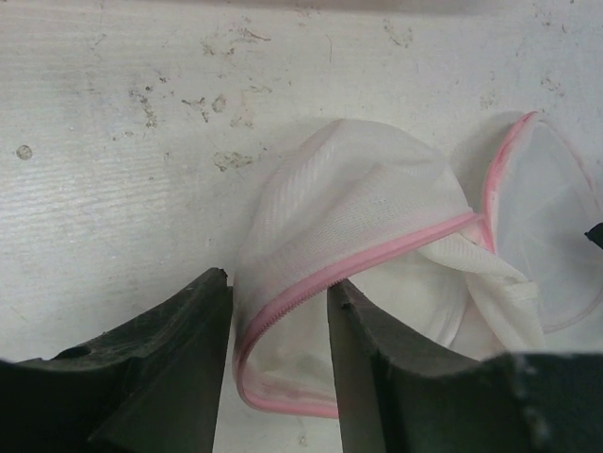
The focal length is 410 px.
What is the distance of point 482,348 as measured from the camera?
0.29 metres

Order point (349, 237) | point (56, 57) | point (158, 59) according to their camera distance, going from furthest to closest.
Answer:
point (158, 59), point (56, 57), point (349, 237)

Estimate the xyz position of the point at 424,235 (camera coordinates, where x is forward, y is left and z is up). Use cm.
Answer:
(14.6, -4.4, -0.3)

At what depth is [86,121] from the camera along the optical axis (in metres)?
0.20

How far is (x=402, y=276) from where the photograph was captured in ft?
0.88

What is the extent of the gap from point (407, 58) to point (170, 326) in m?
0.26

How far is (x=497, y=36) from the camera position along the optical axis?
320 millimetres

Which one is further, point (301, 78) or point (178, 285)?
point (301, 78)

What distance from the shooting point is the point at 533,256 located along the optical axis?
0.32 meters

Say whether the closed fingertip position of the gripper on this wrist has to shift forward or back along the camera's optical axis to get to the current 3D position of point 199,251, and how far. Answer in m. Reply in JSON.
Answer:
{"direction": "forward", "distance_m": 0.071}

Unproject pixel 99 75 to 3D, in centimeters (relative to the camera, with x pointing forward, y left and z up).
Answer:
(20.4, 10.3, 7.7)

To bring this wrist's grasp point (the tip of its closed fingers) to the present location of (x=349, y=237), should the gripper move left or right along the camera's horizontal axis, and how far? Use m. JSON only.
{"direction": "right", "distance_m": 0.026}

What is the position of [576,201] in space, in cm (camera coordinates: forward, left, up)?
(34.6, -23.1, 2.1)

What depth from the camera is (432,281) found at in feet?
0.92

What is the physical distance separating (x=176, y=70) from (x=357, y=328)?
18.7 cm

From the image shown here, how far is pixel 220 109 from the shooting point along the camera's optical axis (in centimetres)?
22.9

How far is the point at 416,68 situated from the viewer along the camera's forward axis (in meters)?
0.29

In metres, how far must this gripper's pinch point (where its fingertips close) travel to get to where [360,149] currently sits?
0.07

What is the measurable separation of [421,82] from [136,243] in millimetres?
217

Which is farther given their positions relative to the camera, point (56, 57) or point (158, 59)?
point (158, 59)

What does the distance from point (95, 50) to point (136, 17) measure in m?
0.03

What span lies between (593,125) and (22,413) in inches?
17.36

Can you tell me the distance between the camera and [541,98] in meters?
0.34

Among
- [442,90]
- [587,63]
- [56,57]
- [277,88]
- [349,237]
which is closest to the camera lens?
[349,237]

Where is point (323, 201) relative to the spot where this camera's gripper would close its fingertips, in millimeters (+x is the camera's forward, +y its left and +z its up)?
(12, -18, 29)

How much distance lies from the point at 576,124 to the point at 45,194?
15.67 inches

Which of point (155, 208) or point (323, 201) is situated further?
point (155, 208)
